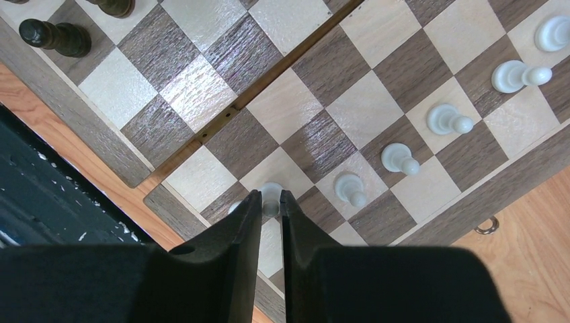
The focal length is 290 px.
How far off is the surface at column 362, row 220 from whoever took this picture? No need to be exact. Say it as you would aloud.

seventeen centimetres

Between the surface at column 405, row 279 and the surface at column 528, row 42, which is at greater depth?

the surface at column 528, row 42

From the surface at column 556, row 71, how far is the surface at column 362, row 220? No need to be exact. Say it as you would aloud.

twelve centimetres

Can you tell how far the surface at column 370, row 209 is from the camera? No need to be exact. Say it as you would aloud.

seventeen centimetres

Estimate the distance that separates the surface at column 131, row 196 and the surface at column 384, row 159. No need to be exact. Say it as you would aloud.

sixteen centimetres

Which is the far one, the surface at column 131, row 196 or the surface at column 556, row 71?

the surface at column 131, row 196

